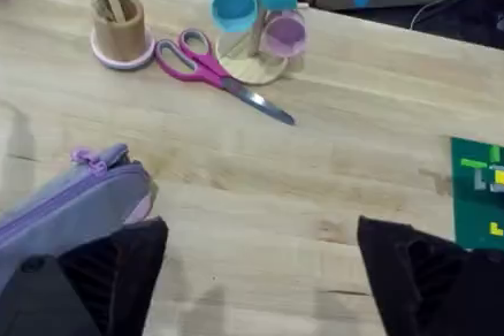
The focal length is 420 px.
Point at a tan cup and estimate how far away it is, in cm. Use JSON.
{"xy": [120, 36], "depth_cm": 49.8}
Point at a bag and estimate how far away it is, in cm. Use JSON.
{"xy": [97, 198], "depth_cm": 39.1}
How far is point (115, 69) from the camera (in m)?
0.545
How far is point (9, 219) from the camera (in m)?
0.361
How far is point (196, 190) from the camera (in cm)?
50.8
